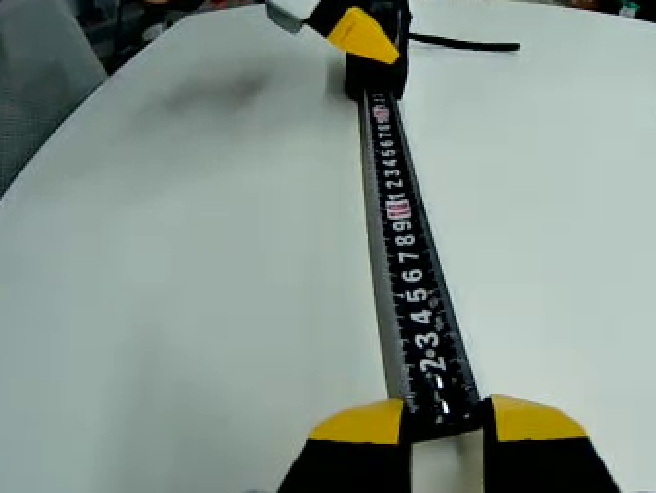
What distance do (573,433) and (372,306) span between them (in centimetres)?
9.9

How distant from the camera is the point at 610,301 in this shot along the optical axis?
14.7 cm

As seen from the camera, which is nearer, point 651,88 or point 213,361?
point 213,361

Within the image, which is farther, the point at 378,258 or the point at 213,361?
the point at 378,258

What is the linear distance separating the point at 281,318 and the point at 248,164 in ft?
0.382

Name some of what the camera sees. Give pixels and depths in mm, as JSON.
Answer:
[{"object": "blade", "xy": [401, 238], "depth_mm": 175}, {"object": "case", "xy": [382, 20], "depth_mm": 255}]

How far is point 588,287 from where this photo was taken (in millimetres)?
155

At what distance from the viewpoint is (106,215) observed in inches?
9.03

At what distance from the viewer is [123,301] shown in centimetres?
18.1

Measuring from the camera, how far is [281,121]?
0.284 meters

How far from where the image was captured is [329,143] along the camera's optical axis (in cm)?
25.6

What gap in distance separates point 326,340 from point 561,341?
92mm

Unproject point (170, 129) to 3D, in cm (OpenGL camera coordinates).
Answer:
(-12.7, 8.4, -29.5)

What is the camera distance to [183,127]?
0.969ft

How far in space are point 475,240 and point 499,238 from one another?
0.038 feet

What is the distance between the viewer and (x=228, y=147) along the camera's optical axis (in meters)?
0.266

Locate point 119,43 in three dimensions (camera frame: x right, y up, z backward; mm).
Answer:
(-702, 580, -1066)

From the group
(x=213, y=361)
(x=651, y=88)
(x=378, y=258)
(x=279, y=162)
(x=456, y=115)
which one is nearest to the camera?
(x=213, y=361)
